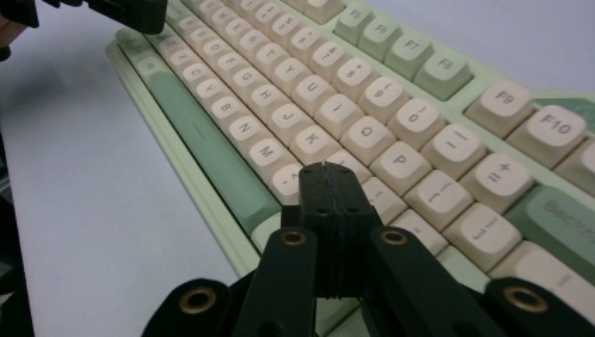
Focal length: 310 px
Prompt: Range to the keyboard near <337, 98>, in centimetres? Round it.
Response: 14 centimetres

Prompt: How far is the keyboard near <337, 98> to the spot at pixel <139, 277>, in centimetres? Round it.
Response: 13 centimetres

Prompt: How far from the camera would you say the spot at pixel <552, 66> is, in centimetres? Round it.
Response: 17 centimetres

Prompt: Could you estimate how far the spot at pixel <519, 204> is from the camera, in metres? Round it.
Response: 0.10 metres

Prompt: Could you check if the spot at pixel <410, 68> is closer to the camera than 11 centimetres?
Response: No

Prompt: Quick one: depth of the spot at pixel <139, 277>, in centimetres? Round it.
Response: 15 centimetres

